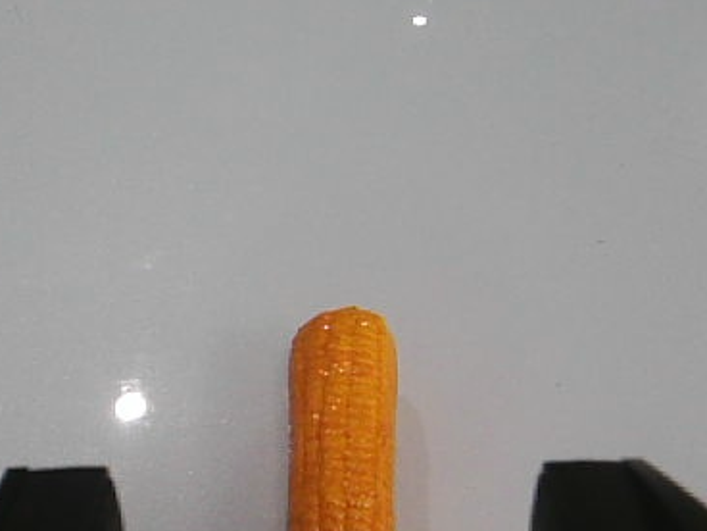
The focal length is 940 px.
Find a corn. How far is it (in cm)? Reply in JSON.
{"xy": [341, 368], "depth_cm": 36.1}
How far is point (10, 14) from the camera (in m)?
0.585
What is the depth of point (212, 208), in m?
0.479
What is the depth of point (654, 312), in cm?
42.7
